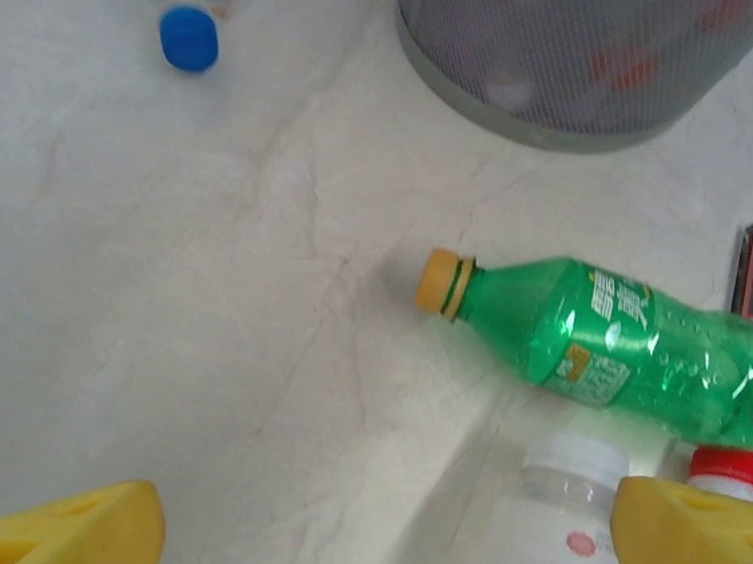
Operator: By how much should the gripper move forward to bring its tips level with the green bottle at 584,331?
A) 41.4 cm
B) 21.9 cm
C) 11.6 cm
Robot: C) 11.6 cm
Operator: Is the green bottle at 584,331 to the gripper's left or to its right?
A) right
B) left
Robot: A) right
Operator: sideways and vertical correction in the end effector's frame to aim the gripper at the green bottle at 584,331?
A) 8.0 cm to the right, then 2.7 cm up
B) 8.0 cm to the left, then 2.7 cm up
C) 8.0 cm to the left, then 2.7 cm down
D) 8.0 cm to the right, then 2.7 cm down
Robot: D) 8.0 cm to the right, then 2.7 cm down
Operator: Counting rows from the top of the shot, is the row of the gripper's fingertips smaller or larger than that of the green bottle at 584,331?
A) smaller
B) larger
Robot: B) larger
